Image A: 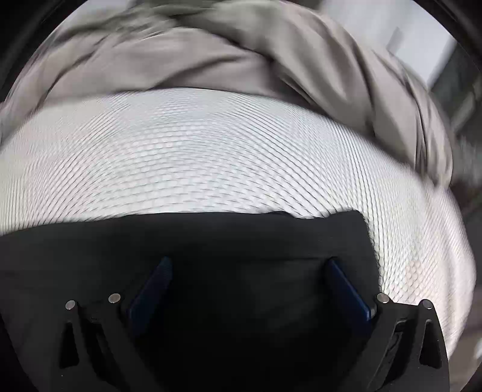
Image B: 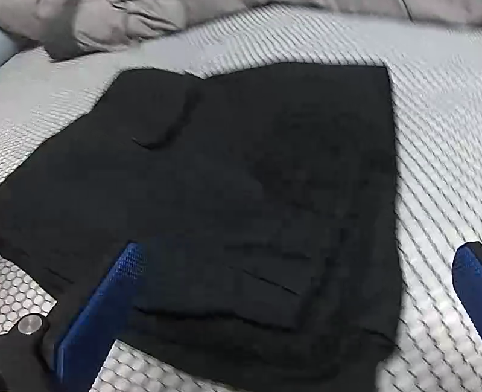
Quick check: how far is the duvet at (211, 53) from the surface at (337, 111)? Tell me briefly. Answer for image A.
Just about 27.9 cm.

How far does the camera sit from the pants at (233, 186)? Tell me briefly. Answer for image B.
25.9 cm, roughly.

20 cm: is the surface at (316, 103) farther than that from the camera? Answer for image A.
Yes.

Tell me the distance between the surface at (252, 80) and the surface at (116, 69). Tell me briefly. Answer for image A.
Somewhere around 30.6 cm.

